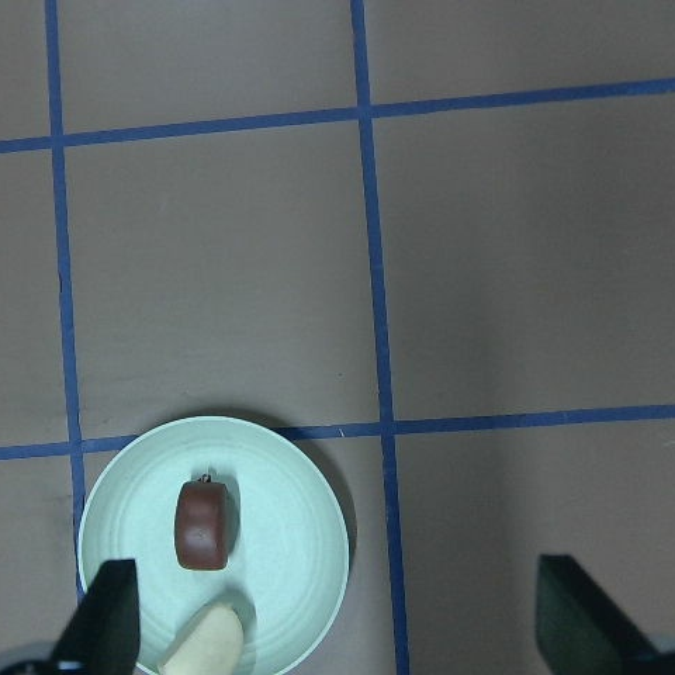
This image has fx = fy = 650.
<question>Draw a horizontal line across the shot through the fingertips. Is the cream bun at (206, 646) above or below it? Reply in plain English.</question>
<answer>The cream bun at (206, 646) appears below the fingertips in the shot.</answer>
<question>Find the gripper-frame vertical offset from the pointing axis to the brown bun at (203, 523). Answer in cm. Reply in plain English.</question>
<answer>Shift 10.5 cm down.</answer>
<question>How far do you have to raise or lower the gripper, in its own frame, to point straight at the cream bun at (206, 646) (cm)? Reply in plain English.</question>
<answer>Estimate: 19.0 cm down.</answer>
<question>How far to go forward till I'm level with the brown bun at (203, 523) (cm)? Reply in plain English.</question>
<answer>It's 29.3 cm.</answer>
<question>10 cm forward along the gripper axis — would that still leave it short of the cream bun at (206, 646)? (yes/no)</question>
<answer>Yes.</answer>
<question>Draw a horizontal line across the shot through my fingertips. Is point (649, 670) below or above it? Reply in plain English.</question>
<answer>Point (649, 670) appears below the fingertips in the shot.</answer>
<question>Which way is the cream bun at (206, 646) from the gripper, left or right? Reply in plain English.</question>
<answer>Left, judging by the image.</answer>
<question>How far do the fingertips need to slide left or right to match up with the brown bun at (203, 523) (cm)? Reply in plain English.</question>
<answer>Estimate: 6.9 cm left.</answer>
